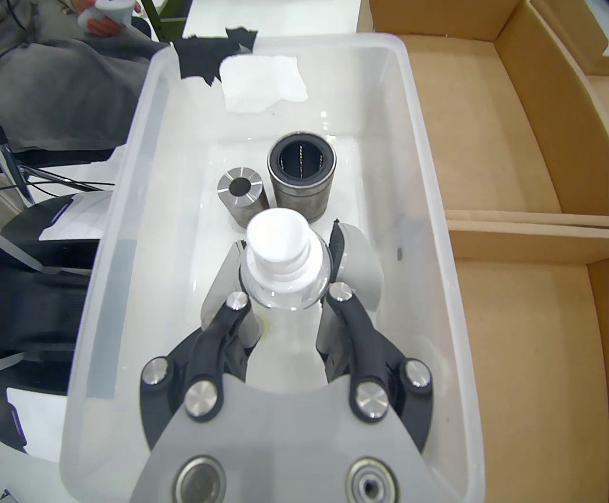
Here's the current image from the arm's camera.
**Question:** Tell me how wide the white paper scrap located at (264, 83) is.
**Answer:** About 0.045 metres.

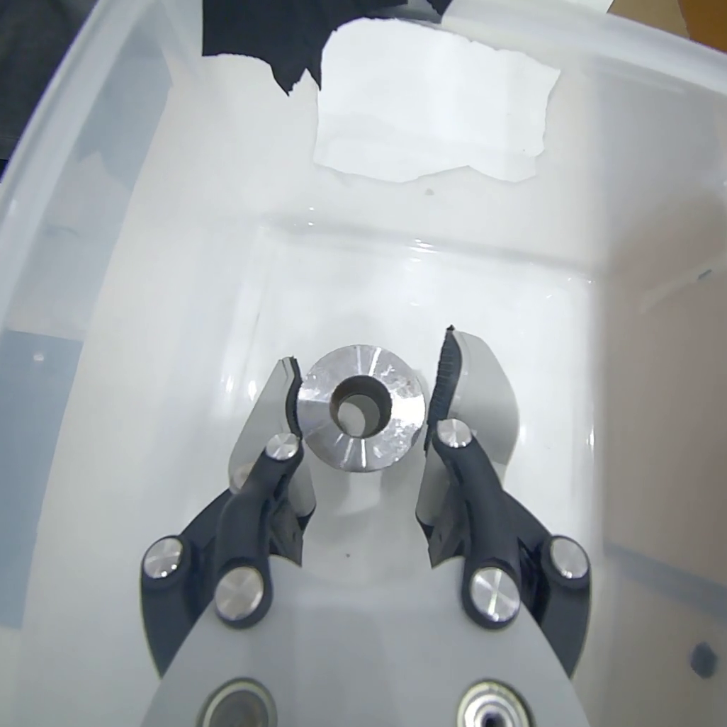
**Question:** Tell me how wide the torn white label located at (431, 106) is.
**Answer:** About 0.046 metres.

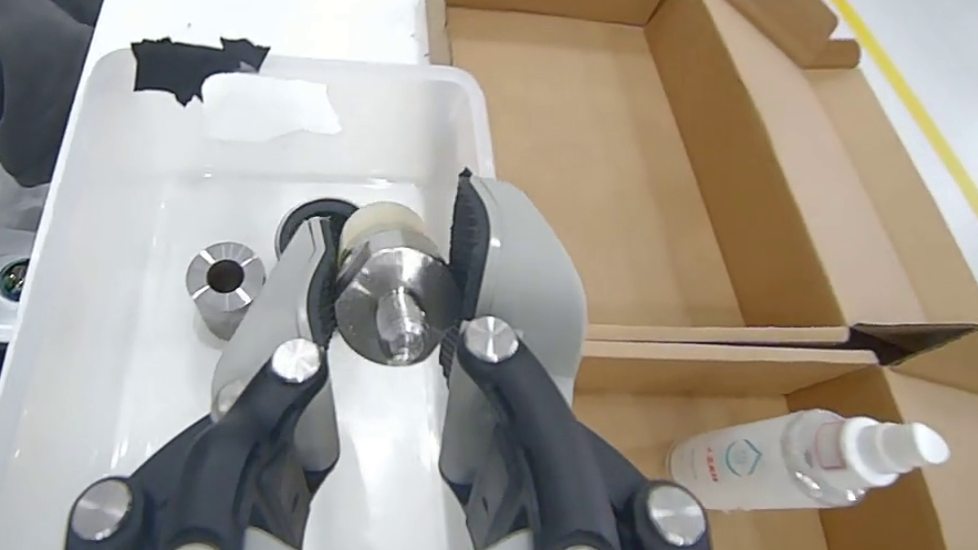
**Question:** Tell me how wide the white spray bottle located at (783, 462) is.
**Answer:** About 0.041 metres.

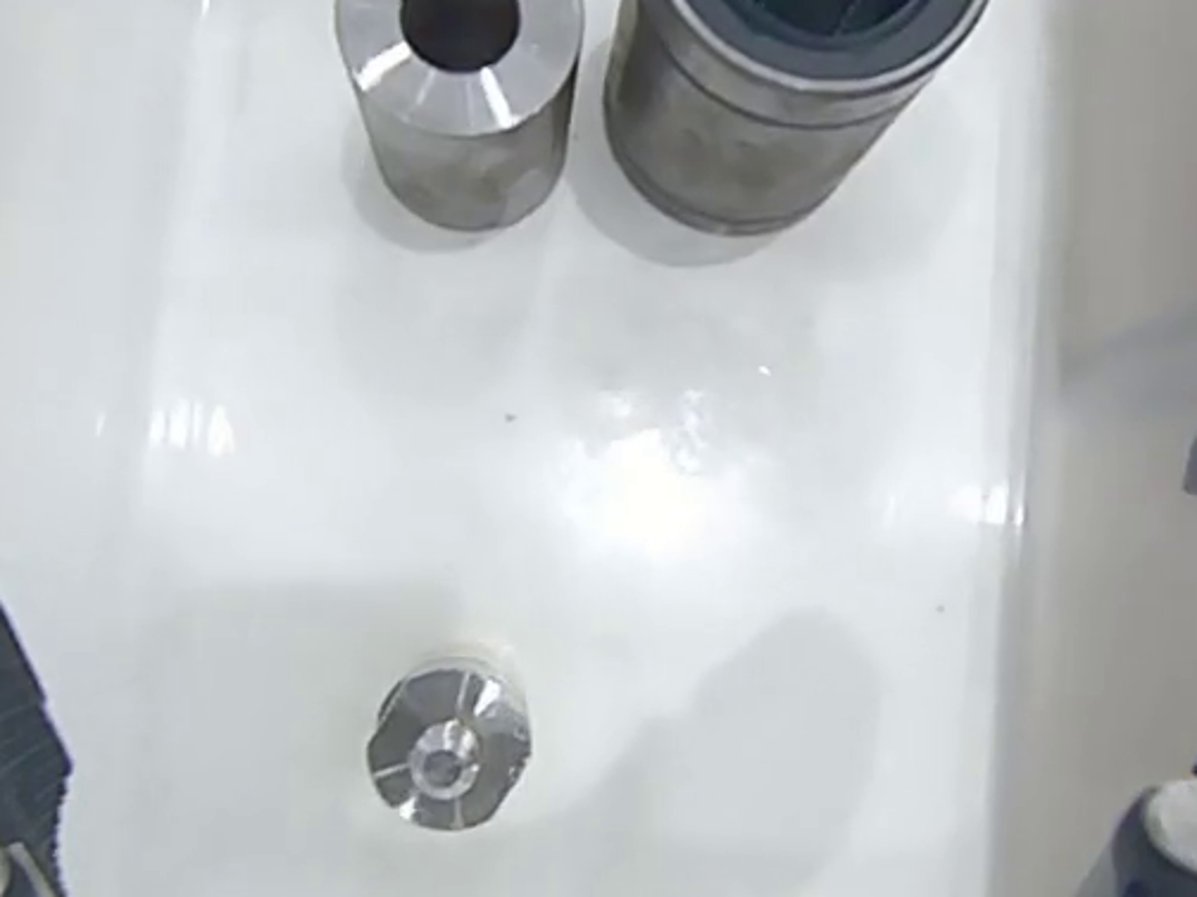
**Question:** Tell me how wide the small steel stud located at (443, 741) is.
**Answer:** About 0.023 metres.

